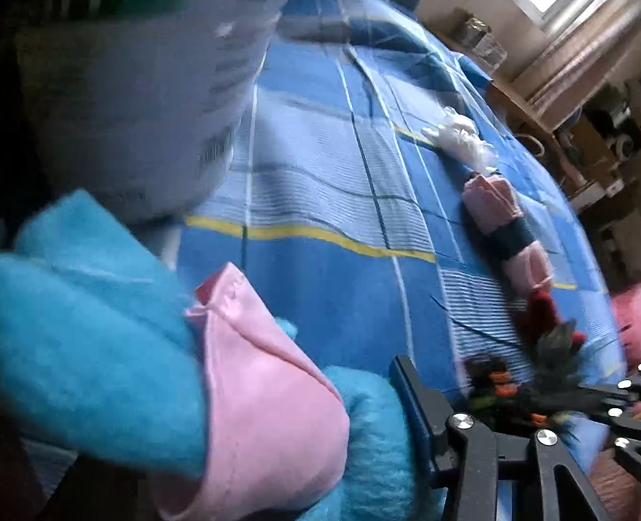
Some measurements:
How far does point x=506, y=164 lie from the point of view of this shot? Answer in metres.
I'd say 0.402 metres.
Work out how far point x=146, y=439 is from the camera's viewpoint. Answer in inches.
The depth is 1.6 inches.
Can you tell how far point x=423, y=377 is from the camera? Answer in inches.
Around 6.2 inches.
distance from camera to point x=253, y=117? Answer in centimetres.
Its depth is about 20.3 centimetres.
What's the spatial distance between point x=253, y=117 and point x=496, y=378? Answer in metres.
About 0.248 metres apart.
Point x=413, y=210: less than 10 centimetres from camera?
nope
